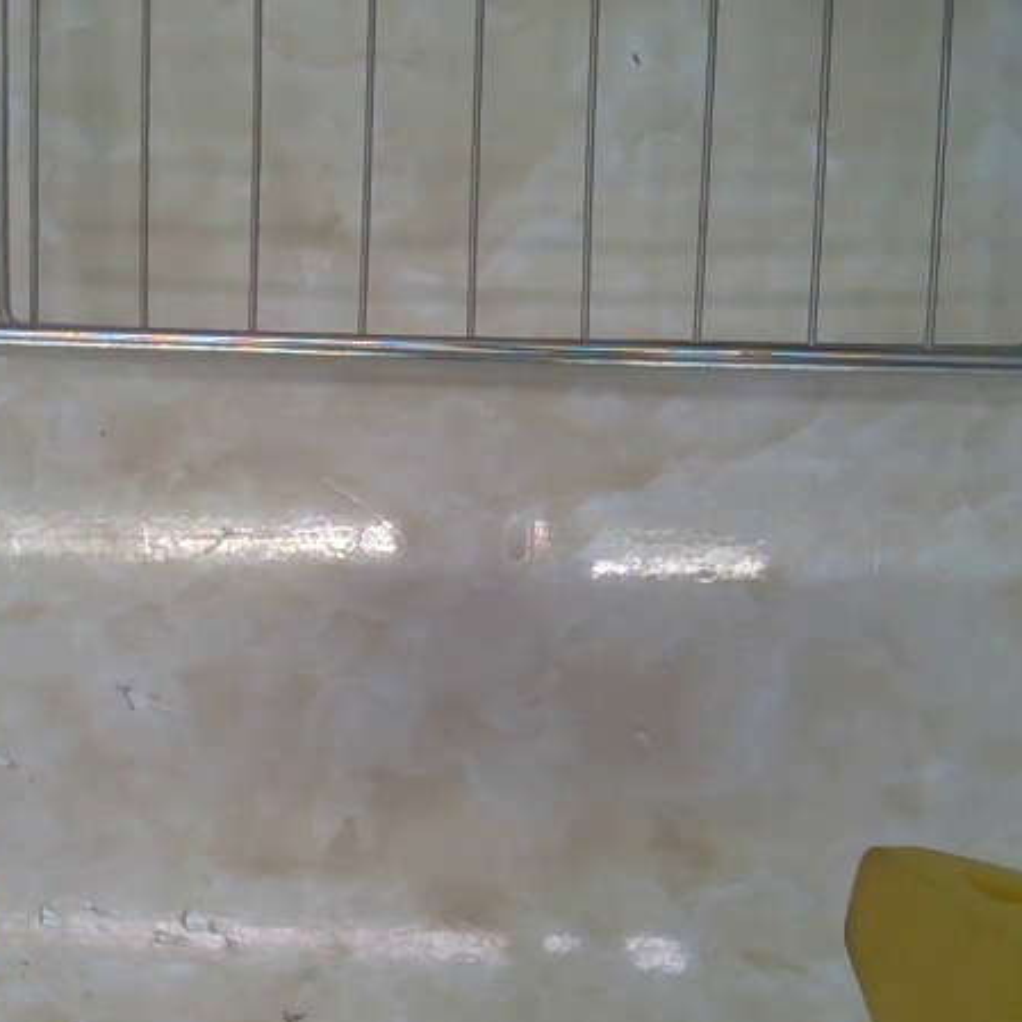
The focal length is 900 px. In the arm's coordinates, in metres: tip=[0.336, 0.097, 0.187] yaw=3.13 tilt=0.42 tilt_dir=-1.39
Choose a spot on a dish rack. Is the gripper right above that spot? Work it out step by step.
Dish rack: pixel (688, 221)
Going straight down, the gripper lands at: (456, 648)
Offset right in the picture ≈ 0.068 m
Offset up in the picture ≈ 0.125 m
Picture right, in the arm's axes = (cos(yaw), sin(yaw)) = (cos(3.13), sin(3.13)) = (-1.000, 0.012)
Picture up, in the arm's axes = (-sin(yaw), cos(yaw)) = (-0.012, -1.000)
Move = offset right × picture right + offset up × picture up = 0.068 × (-1.000, 0.012) + 0.125 × (-0.012, -1.000) = (-0.070, -0.124) m
Goal = tip + move = (0.336, 0.097) + (-0.070, -0.124) = (0.266, -0.027) m
Distance to move = √((-0.070)² + (-0.124)²) = 0.142 m
Lined up (within 0.02 m)? 0.142 ≥ 0.02, so no
